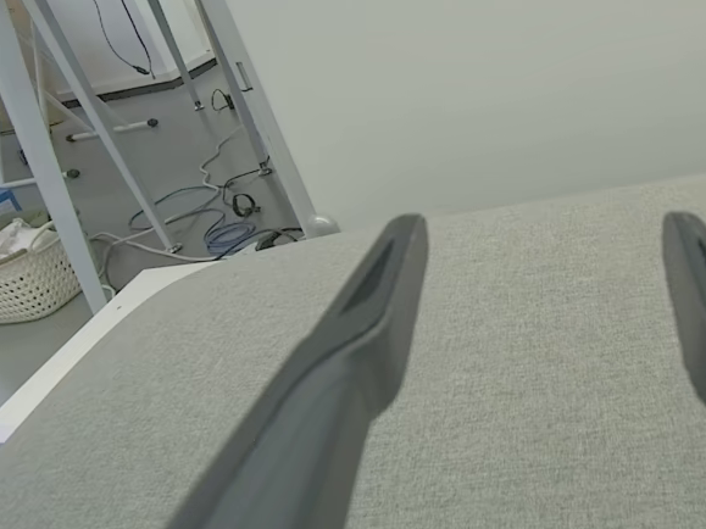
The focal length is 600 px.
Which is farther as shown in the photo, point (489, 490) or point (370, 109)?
point (370, 109)

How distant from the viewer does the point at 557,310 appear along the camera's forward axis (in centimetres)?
31.6

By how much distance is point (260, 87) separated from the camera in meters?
0.741

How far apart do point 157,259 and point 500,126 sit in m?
1.110

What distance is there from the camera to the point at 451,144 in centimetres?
69.6

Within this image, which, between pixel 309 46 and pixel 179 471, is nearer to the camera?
pixel 179 471

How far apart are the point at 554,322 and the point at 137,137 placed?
260.2 cm

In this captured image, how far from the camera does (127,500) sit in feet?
1.107

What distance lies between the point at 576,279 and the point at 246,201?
140.9cm

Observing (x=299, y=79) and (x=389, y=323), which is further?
(x=299, y=79)

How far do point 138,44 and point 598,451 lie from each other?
3.041 m

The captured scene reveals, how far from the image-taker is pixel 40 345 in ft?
4.969

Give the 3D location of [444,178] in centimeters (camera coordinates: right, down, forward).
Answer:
(11.0, -10.6, 73.0)

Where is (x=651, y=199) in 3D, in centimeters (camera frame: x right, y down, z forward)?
(20.8, -4.4, 38.4)

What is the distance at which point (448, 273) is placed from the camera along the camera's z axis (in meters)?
0.392

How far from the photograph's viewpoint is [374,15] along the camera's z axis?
63.3cm

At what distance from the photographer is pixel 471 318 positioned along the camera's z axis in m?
0.341

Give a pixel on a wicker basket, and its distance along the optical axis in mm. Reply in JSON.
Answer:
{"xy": [4, 280], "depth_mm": 1479}
